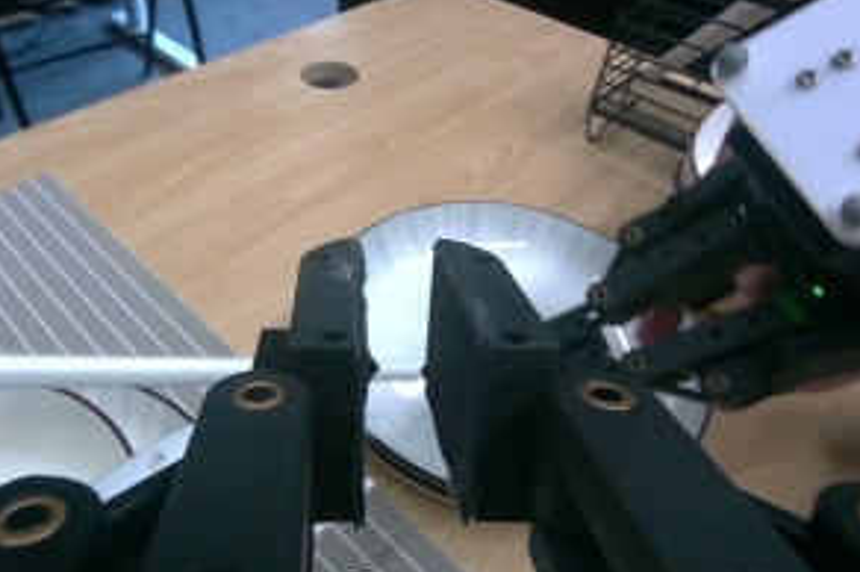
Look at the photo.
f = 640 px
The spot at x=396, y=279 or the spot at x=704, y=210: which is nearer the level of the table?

the spot at x=396, y=279

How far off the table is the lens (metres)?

roughly 0.259m

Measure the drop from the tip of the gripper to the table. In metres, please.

roughly 0.174m

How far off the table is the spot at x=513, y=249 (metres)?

roughly 0.023m

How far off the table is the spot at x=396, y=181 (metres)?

roughly 0.000m

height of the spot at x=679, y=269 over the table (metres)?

roughly 0.124m

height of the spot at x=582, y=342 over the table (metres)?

roughly 0.099m

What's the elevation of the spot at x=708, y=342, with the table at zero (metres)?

roughly 0.121m

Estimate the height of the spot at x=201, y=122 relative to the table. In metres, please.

roughly 0.000m

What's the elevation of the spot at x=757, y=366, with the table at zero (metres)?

roughly 0.122m

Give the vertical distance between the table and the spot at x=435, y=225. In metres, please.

roughly 0.033m

